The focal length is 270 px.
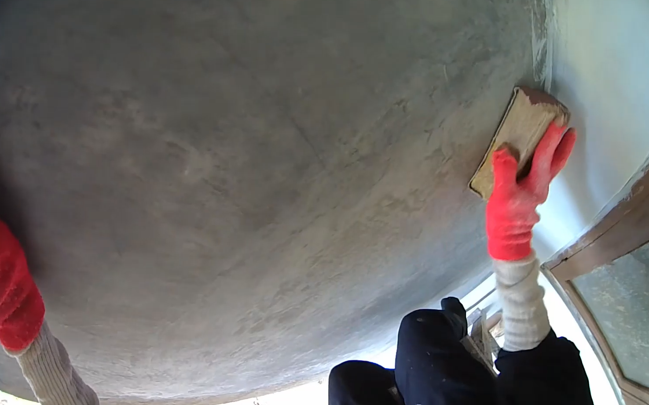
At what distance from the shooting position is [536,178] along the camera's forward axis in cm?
21.5

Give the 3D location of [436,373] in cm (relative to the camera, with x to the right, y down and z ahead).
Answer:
(19.8, 30.9, 38.7)

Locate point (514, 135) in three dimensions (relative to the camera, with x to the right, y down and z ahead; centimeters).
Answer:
(19.0, -7.1, 21.7)

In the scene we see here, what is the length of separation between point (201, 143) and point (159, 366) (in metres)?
0.38

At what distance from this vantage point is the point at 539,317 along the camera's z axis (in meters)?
0.23

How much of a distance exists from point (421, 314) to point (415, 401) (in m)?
0.19

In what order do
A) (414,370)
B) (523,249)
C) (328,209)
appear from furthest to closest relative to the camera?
(414,370) > (523,249) > (328,209)

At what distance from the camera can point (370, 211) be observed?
0.786 feet

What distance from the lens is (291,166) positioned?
161 millimetres

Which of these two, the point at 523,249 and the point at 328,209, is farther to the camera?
the point at 523,249

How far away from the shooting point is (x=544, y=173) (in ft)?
0.68

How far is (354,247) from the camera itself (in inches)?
10.86

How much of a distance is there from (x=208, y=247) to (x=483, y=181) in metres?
0.29

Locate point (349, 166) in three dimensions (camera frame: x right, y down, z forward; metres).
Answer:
(0.017, -0.025, 0.184)

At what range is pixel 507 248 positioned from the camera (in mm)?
247

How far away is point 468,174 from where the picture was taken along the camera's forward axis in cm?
27.6

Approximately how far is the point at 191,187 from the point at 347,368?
24.54 inches

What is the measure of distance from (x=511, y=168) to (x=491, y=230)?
79 mm

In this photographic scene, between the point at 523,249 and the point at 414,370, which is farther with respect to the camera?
the point at 414,370

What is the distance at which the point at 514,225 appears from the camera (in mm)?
232

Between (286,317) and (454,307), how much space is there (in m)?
0.76

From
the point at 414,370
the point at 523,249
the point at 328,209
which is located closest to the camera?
the point at 328,209

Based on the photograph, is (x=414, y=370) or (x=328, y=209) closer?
(x=328, y=209)
